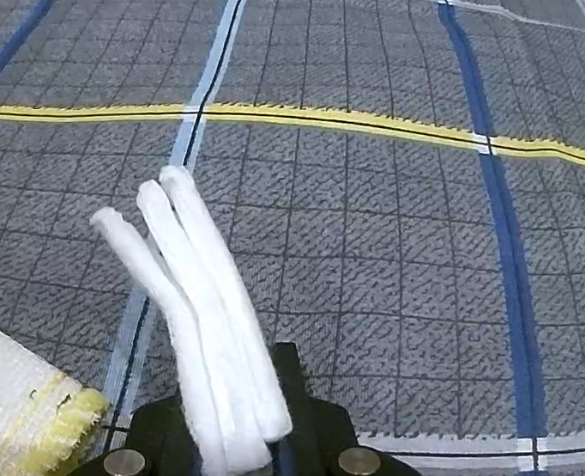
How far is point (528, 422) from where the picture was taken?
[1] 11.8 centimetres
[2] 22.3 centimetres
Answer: [1]
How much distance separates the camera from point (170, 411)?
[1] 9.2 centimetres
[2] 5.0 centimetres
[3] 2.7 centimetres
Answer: [1]
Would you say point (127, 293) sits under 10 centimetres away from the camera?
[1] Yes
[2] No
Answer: [2]
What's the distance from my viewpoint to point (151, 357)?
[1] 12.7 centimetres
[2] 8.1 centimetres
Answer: [1]
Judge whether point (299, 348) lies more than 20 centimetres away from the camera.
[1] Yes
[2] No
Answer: [2]
